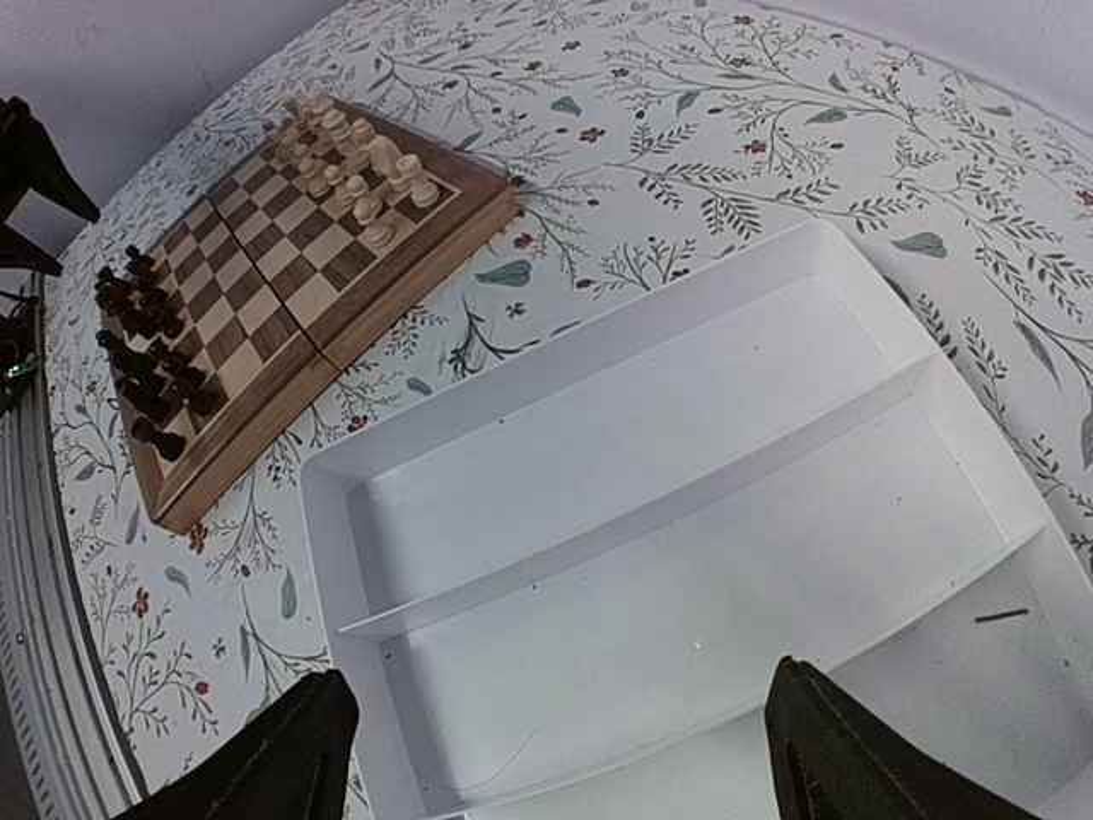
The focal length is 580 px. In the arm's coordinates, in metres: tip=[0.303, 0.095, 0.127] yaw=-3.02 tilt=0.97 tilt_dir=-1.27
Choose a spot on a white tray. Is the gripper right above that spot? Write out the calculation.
White tray: at (574, 556)
Spot straight below the gripper: (638, 698)
Offset right in the picture ≈ -0.020 m
Offset up in the picture ≈ 0.057 m
Picture right, in the arm's axes = (cos(yaw), sin(yaw)) = (cos(-3.02), sin(-3.02)) = (-0.993, -0.121)
Picture up, in the arm's axes = (-sin(yaw), cos(yaw)) = (0.121, -0.993)
Move = offset right × picture right + offset up × picture up = -0.020 × (-0.993, -0.121) + 0.057 × (0.121, -0.993) = (0.027, -0.054) m
New position = tip + move = (0.303, 0.095) + (0.027, -0.054) = (0.330, 0.041) m
Distance to move = √(0.027² + (-0.054)²) = 0.060 m
Lined up (within 0.02 m)? 0.060 ≥ 0.02, so no
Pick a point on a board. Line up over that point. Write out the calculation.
Board: at (270, 274)
Spot straight below the gripper: (638, 698)
Offset right in the picture ≈ -0.209 m
Offset up in the picture ≈ 0.241 m
Picture right, in the arm's axes = (cos(yaw), sin(yaw)) = (cos(-3.02), sin(-3.02)) = (-0.993, -0.121)
Picture up, in the arm's axes = (-sin(yaw), cos(yaw)) = (0.121, -0.993)
Move = offset right × picture right + offset up × picture up = -0.209 × (-0.993, -0.121) + 0.241 × (0.121, -0.993) = (0.237, -0.214) m
New position = tip + move = (0.303, 0.095) + (0.237, -0.214) = (0.540, -0.119) m
Distance to move = √(0.237² + (-0.214)²) = 0.319 m
Lined up to begin with (within 0.02 m)? 0.319 ≥ 0.02, so no
